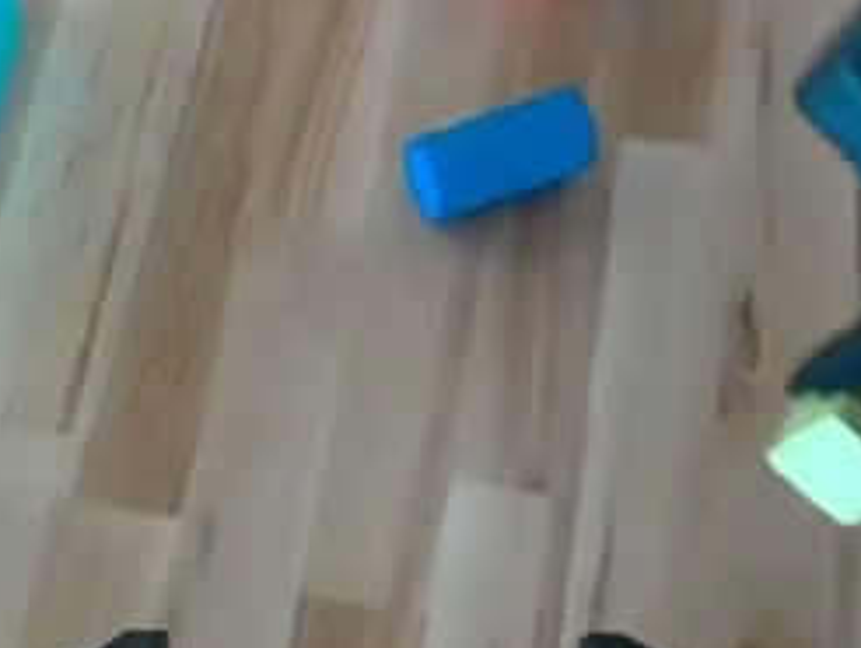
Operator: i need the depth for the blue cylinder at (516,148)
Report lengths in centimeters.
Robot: 39 cm, roughly.
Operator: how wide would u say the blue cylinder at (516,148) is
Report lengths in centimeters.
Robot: My estimate is 3 cm.
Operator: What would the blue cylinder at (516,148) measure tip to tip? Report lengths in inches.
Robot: About 3 in.
